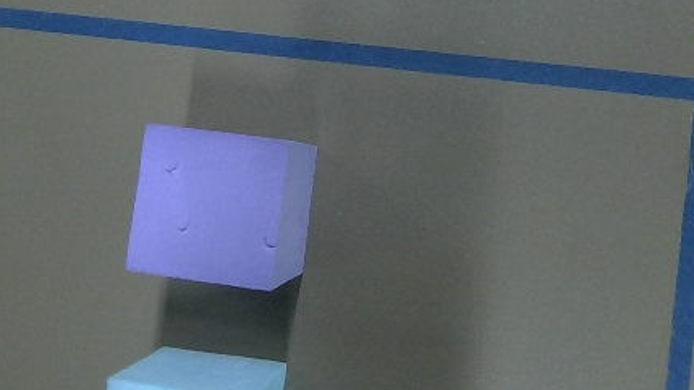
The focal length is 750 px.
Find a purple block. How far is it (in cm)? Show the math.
Position in the image: (220, 209)
Endpoints: (136, 197), (308, 219)
Size in the image = √((308 - 136)² + (219 - 197)²) = 173 px
Real size ≈ 7.6 cm
Depth = focal length · real size / size in the image = 750 · 7.6 / 173 = 32.9 cm
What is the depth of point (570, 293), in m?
0.34
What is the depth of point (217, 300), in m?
0.36
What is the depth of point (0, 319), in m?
0.37
